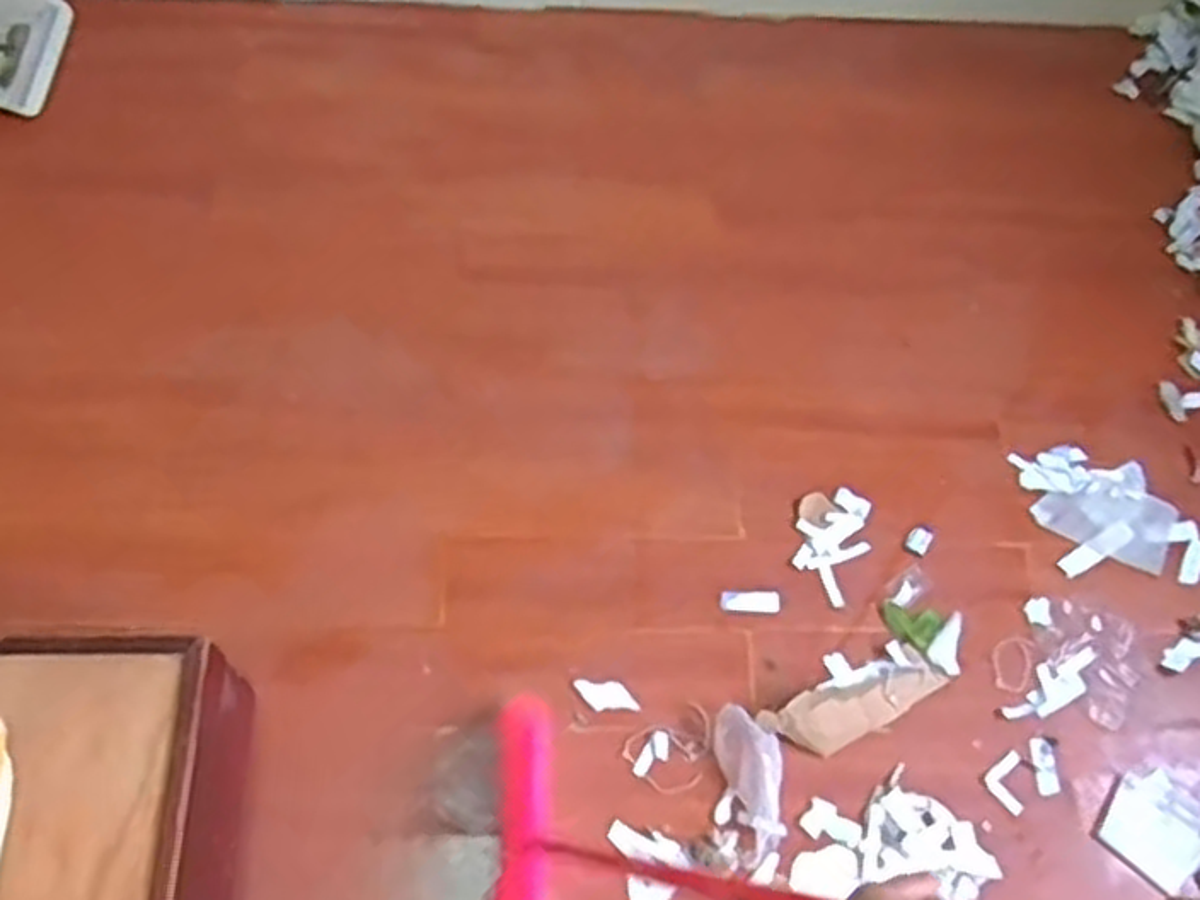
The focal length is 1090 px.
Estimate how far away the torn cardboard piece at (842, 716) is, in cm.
139.5
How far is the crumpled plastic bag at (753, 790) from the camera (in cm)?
135.2
